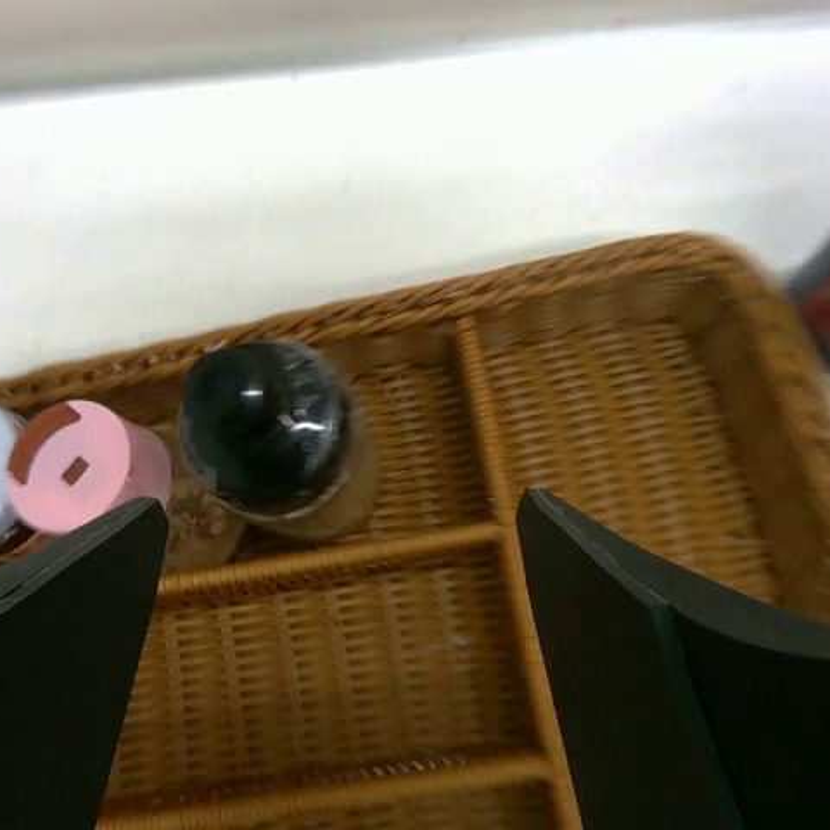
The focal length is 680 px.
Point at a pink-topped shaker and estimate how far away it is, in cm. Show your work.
Position in the image: (80, 459)
Endpoints: (7, 483), (162, 441)
Apparent size = sqrt((162 - 7)^2 + (483 - 441)^2) = 161 px
Actual size ≈ 5.3 cm
Depth = focal length * actual size / apparent size = 680 * 5.3 / 161 = 22.4 cm
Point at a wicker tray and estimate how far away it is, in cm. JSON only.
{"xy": [350, 683], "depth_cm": 29.8}
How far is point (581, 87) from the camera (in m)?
0.378
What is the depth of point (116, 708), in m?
0.120
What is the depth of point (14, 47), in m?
0.440
